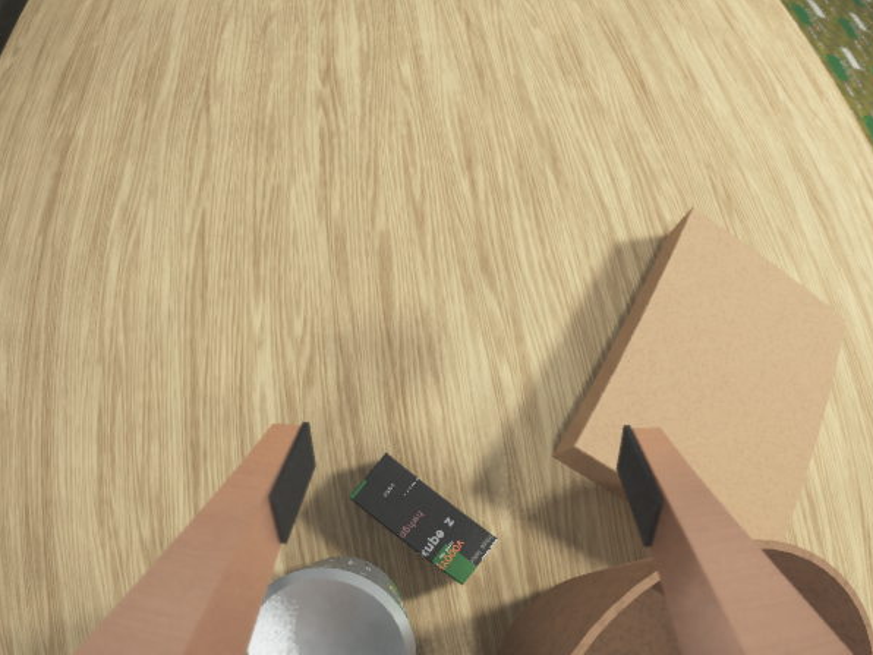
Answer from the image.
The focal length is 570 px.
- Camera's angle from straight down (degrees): 22
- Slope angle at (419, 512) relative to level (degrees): 0
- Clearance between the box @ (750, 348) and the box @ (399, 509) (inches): 2.5
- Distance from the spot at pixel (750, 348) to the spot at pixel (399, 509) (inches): 9.6
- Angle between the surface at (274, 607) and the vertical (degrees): 89
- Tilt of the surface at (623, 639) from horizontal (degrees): 0
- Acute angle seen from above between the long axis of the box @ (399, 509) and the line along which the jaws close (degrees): 37
